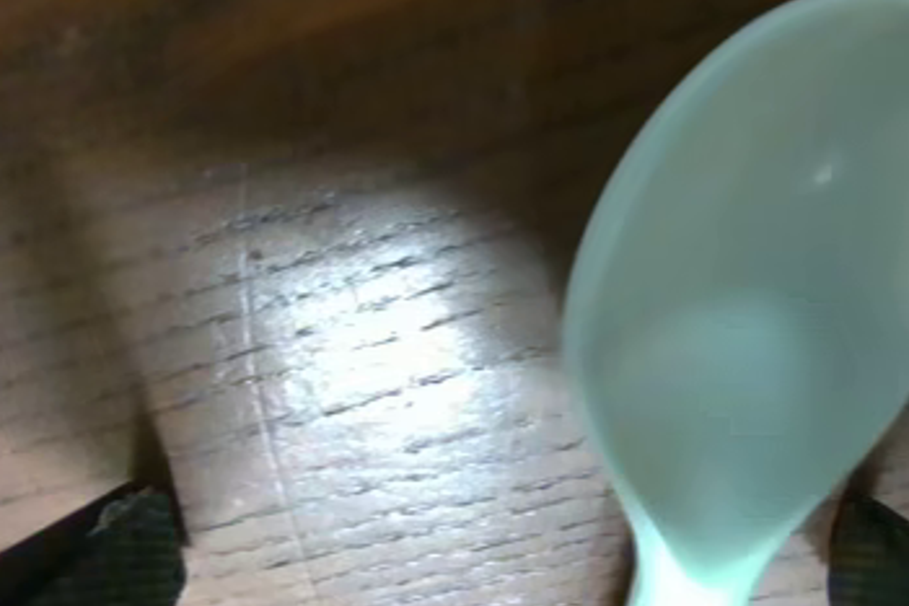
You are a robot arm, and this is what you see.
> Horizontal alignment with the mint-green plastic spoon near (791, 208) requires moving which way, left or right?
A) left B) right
B
